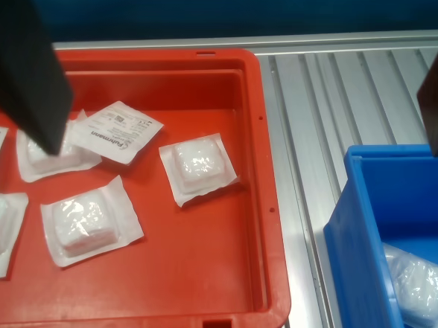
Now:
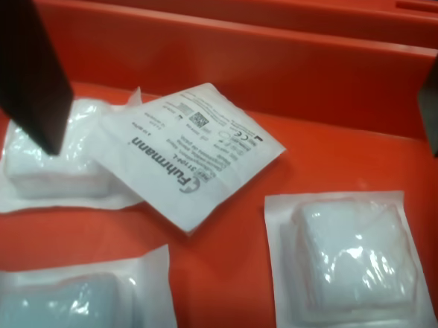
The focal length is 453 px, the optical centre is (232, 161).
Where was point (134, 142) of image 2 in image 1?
[92, 133]
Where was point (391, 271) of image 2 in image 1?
[212, 163]
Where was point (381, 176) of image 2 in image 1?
[210, 129]
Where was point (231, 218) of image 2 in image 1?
[144, 161]
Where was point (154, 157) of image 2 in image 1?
[104, 138]
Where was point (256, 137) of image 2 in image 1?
[149, 122]
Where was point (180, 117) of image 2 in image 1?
[110, 119]
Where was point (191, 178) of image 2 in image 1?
[123, 143]
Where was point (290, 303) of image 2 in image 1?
[177, 187]
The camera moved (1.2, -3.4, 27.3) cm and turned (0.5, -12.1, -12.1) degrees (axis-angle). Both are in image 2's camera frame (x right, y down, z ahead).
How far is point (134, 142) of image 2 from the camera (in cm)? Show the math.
In image 1: (92, 133)
Lens distortion: small
Corrected for the turn = (92, 133) rotated by (-0.5, 12.1, 12.1) degrees = (199, 120)
Parallax in x = 199 - 134 = 65 px
Pixels from centre = 199 - 232 = -33 px
Depth = (focal length * move right - pixels from centre * move ahead) / parallax = (453 * 1.2 - (-33) * 27.3) / 65 = (543.6 - (-900.9)) / 65 = 1444.5 / 65 = 22.2 cm
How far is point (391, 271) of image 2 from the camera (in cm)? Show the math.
In image 1: (212, 163)
Lens distortion: small
Corrected for the turn = (212, 163) rotated by (-0.5, 12.1, 12.1) degrees = (307, 173)
Parallax in y = 173 - 271 = -98 px
Pixels from centre = 173 - 161 = 12 px
Depth = (focal length * move down - pixels from centre * move ahead) / parallax = (453 * (-3.4) - 12 * 27.3) / (-98) = (-1540.2 - 327.6) / (-98) = -1867.8 / (-98) = 19.1 cm
